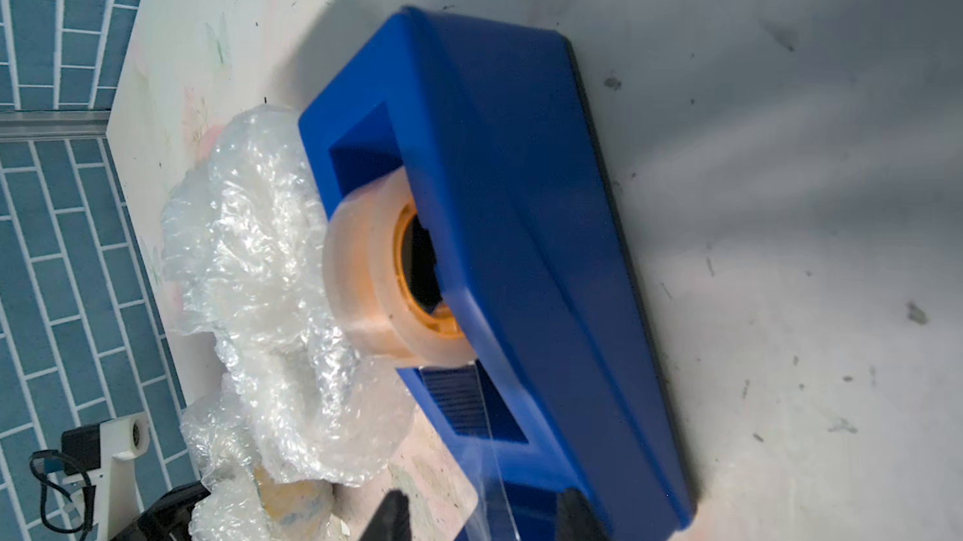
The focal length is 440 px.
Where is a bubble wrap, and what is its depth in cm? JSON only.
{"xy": [324, 407], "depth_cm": 17.1}
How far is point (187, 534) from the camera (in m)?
0.33
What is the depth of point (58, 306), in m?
0.65
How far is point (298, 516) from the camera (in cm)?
29.7
